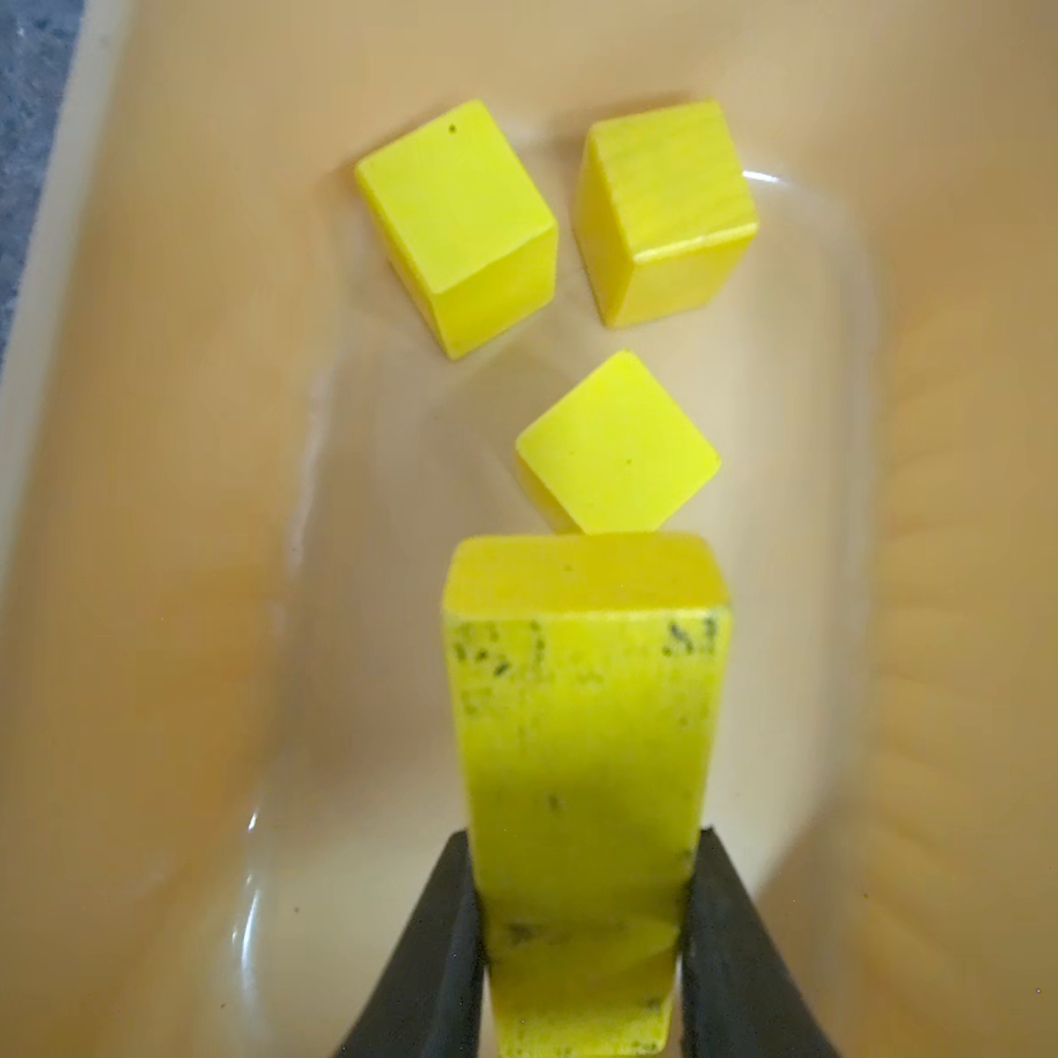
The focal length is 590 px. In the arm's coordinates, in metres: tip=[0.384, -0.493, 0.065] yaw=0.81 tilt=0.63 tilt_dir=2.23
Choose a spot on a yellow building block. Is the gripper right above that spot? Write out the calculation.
Yellow building block: at (466, 222)
Going straight down, the gripper lands at: (580, 862)
Error right in the image ≈ -0.022 m
Error up in the image ≈ 0.109 m
Image right, in the arm's axes = (cos(yaw), sin(yaw)) = (cos(0.81), sin(0.81)) = (0.689, 0.724)
Image up, in the arm's axes = (-sin(yaw), cos(yaw)) = (-0.724, 0.689)
Move = error right × image right + error up × image up = -0.022 × (0.689, 0.724) + 0.109 × (-0.724, 0.689) = (-0.094, 0.059) m
New position = tip + move = (0.384, -0.493) + (-0.094, 0.059) = (0.290, -0.434) m
Distance to move = √((-0.094)² + 0.059²) = 0.111 m
Lined up (within 0.02 m)? 0.111 ≥ 0.02, so no
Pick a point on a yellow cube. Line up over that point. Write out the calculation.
Yellow cube: at (666, 218)
Going straight down, the gripper lands at: (580, 862)
Error right in the image ≈ 0.018 m
Error up in the image ≈ 0.112 m
Image right, in the arm's axes = (cos(yaw), sin(yaw)) = (cos(0.81), sin(0.81)) = (0.689, 0.724)
Image up, in the arm's axes = (-sin(yaw), cos(yaw)) = (-0.724, 0.689)
Move = error right × image right + error up × image up = 0.018 × (0.689, 0.724) + 0.112 × (-0.724, 0.689) = (-0.069, 0.090) m
New position = tip + move = (0.384, -0.493) + (-0.069, 0.090) = (0.315, -0.403) m
Distance to move = √((-0.069)² + 0.090²) = 0.113 m
Lined up before the move (within 0.02 m)? 0.113 ≥ 0.02, so no
